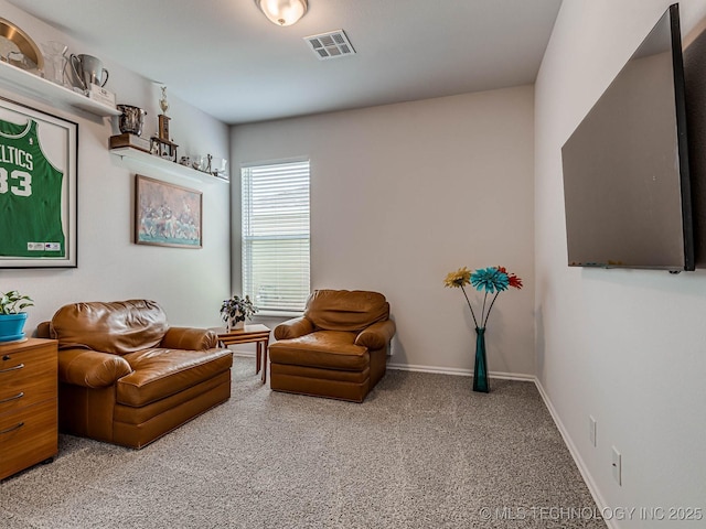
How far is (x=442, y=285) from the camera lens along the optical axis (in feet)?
12.8

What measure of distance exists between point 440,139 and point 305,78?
5.01 feet

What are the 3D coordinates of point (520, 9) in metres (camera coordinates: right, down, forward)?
(1.16, -1.77, 2.53)

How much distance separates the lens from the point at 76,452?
222 centimetres

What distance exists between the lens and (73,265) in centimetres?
279

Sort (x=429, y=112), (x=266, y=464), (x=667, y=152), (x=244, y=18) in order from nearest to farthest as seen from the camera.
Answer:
(x=667, y=152) < (x=266, y=464) < (x=244, y=18) < (x=429, y=112)

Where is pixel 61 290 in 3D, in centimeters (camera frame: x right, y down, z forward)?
(-218, 19, 273)

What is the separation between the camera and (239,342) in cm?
343

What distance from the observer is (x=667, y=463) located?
45.8 inches

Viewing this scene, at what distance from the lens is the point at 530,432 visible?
249cm

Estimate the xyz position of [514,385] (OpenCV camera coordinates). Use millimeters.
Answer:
(1545, 1154, 3488)

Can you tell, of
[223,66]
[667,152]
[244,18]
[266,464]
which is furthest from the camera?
[223,66]

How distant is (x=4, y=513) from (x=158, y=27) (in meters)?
3.10

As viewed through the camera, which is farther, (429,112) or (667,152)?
(429,112)

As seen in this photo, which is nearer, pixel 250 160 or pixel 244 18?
pixel 244 18

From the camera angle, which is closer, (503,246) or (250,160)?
(503,246)

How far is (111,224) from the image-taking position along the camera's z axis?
10.3ft

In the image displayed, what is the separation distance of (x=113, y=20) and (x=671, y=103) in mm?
3344

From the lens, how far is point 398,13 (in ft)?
8.44

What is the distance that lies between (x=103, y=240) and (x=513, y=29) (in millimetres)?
3678

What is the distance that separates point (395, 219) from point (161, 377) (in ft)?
8.89

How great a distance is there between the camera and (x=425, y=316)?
3.96 meters

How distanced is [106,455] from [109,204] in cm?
199
